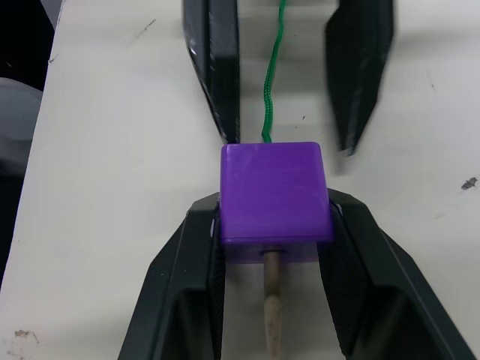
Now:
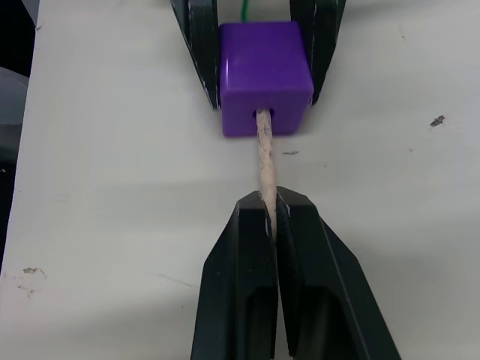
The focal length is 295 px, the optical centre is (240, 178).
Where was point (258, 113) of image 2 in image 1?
moved
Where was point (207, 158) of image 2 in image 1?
hidden
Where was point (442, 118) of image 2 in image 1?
[475, 180]
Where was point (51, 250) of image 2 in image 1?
[47, 310]
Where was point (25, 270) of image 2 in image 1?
[16, 332]
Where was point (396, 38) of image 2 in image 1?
[426, 88]
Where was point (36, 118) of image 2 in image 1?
[41, 159]
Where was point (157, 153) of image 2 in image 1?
[166, 205]
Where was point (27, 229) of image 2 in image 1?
[23, 285]
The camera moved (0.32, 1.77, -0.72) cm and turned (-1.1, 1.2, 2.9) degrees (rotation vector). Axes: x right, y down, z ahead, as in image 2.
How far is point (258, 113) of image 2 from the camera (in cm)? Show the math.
Match in image 1: it moved, so can't triangulate
Estimated depth ≈ 9.6 cm
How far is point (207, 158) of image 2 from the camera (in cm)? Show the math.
Match in image 1: hidden, so can't triangulate
Estimated depth ≈ 10.6 cm
